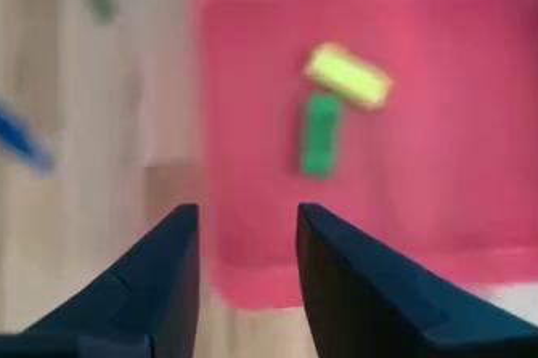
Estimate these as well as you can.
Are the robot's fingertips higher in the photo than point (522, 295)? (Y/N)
Y.
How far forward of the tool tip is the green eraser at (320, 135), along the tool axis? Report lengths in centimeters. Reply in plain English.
Looks like 19.6cm.
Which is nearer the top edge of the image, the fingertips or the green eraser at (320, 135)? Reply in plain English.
The green eraser at (320, 135) is nearer the top of the image than the fingertips.
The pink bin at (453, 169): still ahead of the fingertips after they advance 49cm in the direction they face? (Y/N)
N
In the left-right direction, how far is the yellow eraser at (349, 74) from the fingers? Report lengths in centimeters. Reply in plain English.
It comes to 7.6cm right.
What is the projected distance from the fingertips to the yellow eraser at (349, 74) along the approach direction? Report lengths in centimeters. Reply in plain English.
Estimated 21.5cm.
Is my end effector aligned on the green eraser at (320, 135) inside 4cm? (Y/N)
N
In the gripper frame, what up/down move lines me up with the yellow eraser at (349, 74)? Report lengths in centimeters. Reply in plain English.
Move the gripper 2.0cm down.
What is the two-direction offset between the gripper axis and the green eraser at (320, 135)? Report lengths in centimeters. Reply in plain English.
It's 5.7cm right and 5.3cm down.
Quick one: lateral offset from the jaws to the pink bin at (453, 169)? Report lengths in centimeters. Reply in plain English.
Estimate: 14.5cm right.
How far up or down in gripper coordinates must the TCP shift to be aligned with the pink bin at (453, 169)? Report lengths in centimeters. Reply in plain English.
Go 7.9cm down.
